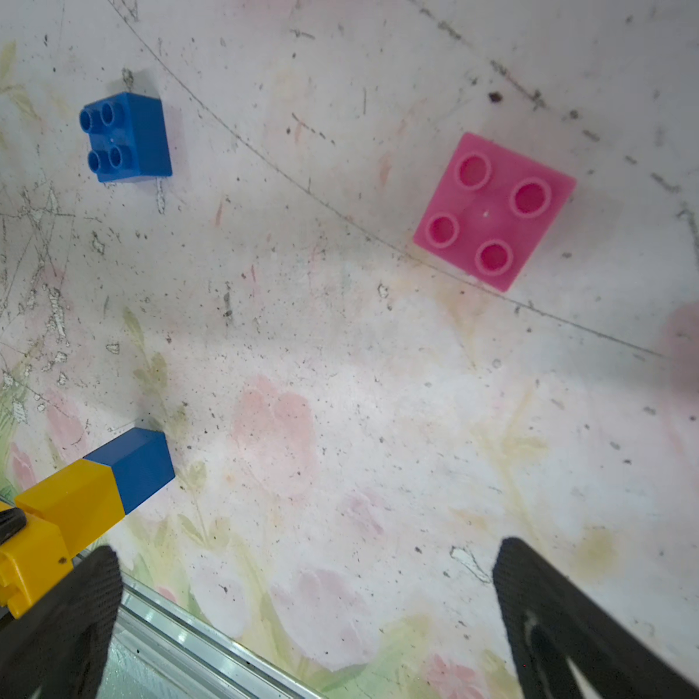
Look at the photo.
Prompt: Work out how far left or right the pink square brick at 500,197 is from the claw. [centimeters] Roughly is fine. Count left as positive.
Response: -5

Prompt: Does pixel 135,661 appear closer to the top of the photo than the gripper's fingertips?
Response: no

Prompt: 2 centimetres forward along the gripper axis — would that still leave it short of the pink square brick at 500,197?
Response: yes

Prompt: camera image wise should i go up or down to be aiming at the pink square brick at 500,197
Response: up

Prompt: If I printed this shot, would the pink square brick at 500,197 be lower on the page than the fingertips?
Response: no

